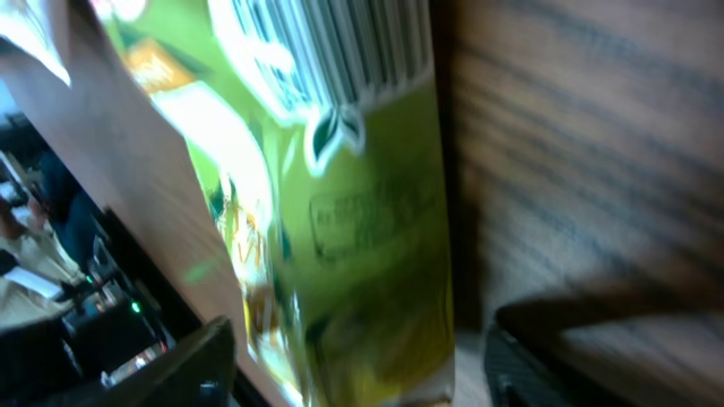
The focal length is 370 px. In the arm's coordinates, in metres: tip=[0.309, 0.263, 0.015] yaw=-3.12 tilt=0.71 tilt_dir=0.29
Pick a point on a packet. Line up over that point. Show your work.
Packet: at (287, 83)
Going straight down, the gripper lands at: (357, 336)
Gap right in the picture ≈ -0.011 m
Gap up in the picture ≈ 0.064 m
Picture right, in the arm's axes = (cos(yaw), sin(yaw)) = (cos(-3.12), sin(-3.12)) = (-1.000, -0.022)
Picture up, in the arm's axes = (-sin(yaw), cos(yaw)) = (0.022, -1.000)
Move = gap right * picture right + gap up * picture up = -0.011 * (-1.000, -0.022) + 0.064 * (0.022, -1.000) = (0.012, -0.064) m
New position = tip + move = (0.309, 0.263) + (0.012, -0.064) = (0.321, 0.199) m
Distance to move = sqrt(0.012^2 + (-0.064)^2) = 0.065 m
Lined up to begin with (within 0.02 m)? 0.065 >= 0.02, so no
